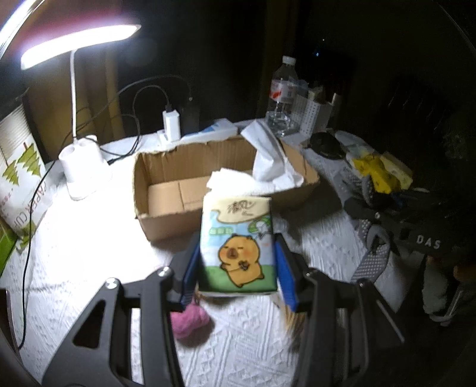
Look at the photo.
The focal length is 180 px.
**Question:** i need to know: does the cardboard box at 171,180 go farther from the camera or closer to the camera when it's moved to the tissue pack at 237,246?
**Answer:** Closer.

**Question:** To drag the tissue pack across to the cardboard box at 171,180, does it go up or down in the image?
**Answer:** Up.

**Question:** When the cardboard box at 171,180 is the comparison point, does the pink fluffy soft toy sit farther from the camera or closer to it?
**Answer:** Closer.

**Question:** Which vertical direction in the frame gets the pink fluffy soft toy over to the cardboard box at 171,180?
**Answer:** Up.

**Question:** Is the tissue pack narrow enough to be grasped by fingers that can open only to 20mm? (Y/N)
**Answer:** N.

